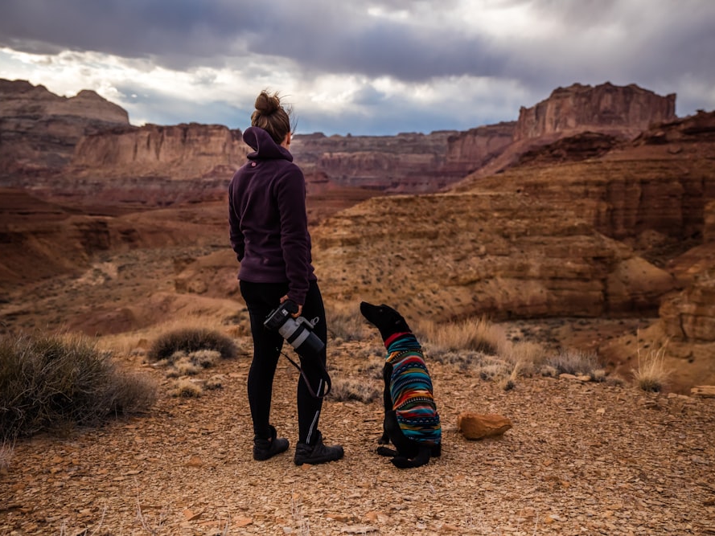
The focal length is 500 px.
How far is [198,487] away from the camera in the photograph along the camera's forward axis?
3.05 meters

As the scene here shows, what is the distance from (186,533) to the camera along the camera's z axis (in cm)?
246

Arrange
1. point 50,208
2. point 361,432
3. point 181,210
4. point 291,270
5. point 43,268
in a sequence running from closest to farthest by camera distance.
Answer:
1. point 291,270
2. point 361,432
3. point 43,268
4. point 50,208
5. point 181,210

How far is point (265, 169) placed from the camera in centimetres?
332

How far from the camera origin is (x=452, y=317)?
68.4 ft

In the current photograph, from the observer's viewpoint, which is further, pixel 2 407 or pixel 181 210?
pixel 181 210

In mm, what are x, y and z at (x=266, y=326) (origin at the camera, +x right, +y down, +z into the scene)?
(-576, 373, 3167)

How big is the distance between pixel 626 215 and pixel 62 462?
157ft

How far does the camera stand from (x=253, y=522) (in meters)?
2.59

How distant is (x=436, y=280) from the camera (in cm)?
2203

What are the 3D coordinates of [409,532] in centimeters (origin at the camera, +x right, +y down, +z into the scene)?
(27, 135, 252)

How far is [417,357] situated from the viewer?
141 inches

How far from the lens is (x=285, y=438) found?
12.6 feet

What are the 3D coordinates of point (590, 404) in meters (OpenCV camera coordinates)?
(2.43, 1.43, 5.10)

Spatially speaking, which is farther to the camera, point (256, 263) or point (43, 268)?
point (43, 268)

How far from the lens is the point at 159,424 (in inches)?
165

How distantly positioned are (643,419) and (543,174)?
4443cm

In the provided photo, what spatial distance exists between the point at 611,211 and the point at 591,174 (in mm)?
3770

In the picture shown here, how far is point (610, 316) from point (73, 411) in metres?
26.3

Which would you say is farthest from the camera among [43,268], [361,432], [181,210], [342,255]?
[181,210]

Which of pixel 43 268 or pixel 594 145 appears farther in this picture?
pixel 594 145

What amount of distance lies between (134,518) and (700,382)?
47.9 feet

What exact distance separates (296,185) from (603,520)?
2647mm
